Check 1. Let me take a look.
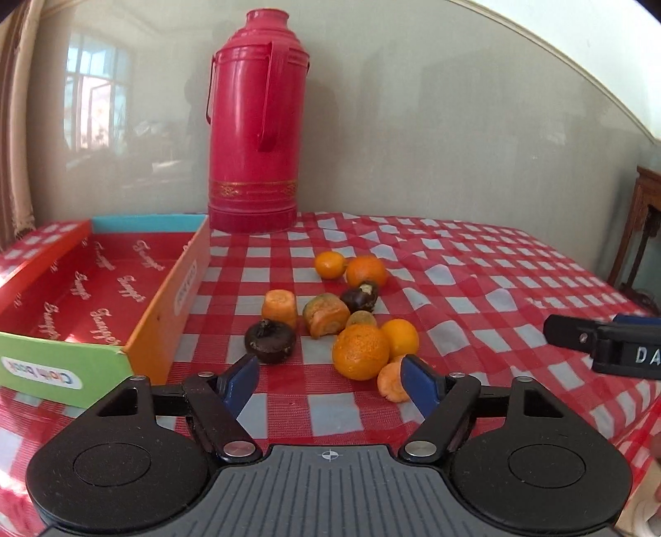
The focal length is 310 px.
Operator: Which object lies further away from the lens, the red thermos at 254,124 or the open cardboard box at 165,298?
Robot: The red thermos
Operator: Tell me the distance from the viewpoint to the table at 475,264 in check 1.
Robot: 16.5 inches
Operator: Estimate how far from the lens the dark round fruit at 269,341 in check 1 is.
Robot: 8.2 inches
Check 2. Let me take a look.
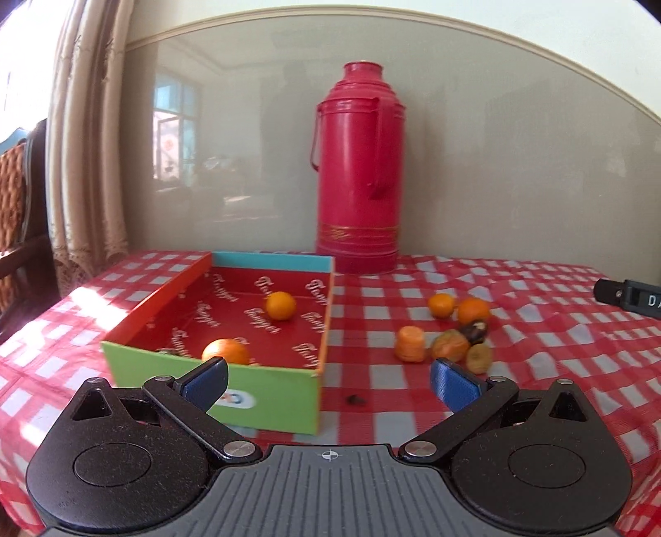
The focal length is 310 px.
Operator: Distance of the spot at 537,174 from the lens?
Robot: 22.5 inches
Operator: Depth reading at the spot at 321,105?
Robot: 17.5 inches
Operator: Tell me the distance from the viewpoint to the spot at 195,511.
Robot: 1.6 inches
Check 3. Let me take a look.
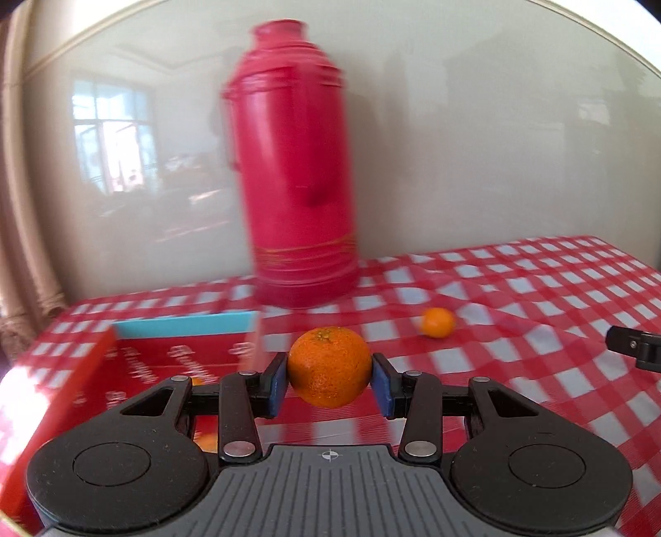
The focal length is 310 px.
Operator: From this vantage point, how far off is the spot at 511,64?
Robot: 15.3 inches
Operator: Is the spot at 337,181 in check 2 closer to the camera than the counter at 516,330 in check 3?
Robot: No
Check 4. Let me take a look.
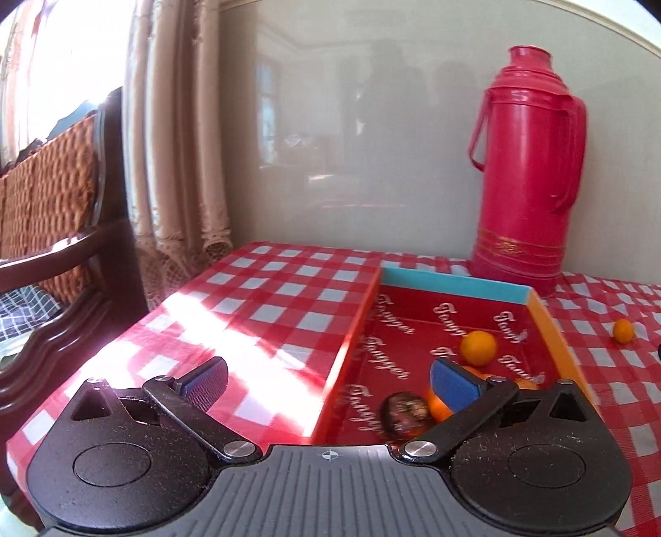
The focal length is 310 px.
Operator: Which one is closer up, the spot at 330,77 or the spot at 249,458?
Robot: The spot at 249,458
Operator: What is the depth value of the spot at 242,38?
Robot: 18.3 inches
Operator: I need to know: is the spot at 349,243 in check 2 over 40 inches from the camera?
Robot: No
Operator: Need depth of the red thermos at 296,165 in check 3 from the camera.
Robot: 12.1 inches
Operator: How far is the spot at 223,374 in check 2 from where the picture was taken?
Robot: 4.9 inches
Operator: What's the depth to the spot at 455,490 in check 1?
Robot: 1.8 inches
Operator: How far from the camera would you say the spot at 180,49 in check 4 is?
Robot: 15.9 inches
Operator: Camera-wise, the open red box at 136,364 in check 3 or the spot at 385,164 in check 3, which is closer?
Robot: The open red box at 136,364 in check 3
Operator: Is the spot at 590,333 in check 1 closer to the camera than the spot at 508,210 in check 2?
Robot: Yes
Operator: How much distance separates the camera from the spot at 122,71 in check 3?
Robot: 13.8 inches
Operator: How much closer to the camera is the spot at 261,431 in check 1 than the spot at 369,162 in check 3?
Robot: 11.9 inches
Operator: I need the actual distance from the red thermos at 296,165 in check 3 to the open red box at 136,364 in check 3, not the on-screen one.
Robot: 11.0 inches
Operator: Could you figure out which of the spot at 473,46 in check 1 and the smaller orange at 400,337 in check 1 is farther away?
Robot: The spot at 473,46 in check 1
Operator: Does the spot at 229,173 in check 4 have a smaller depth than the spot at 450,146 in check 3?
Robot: No
